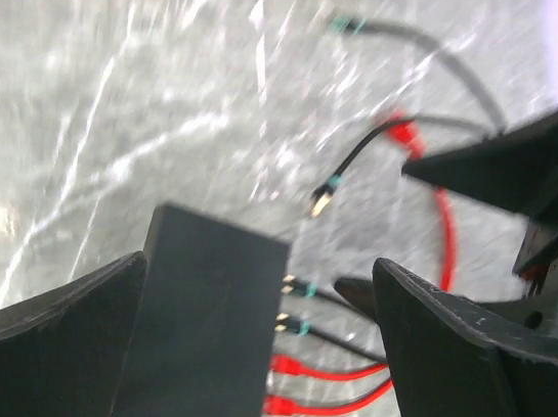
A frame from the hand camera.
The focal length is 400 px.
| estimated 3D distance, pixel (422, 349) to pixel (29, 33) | 0.279 metres. |
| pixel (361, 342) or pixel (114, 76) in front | Pixel (114, 76). |
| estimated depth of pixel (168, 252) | 0.247 metres. |
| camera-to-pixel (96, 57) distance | 0.266 metres. |
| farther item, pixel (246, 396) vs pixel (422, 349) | Pixel (246, 396). |
